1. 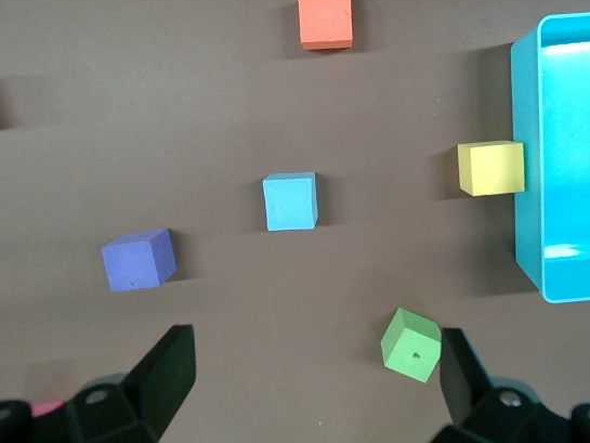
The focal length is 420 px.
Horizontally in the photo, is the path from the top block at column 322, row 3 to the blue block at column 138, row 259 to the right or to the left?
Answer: left
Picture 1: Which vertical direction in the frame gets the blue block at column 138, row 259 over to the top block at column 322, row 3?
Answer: up
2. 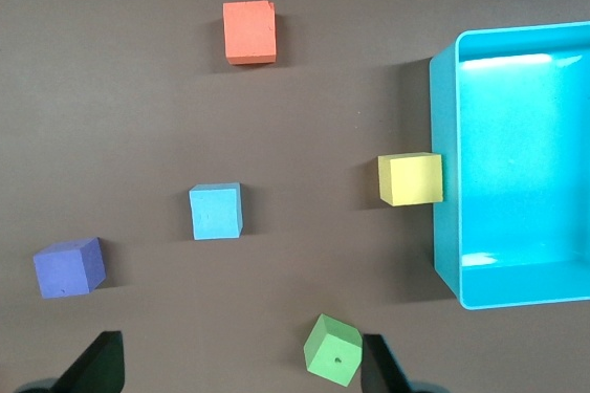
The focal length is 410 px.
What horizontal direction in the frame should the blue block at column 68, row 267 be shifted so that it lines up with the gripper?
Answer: right
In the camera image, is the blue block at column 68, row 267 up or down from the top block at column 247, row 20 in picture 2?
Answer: down
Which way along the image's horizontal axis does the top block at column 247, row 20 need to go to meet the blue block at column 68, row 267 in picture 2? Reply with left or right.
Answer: left
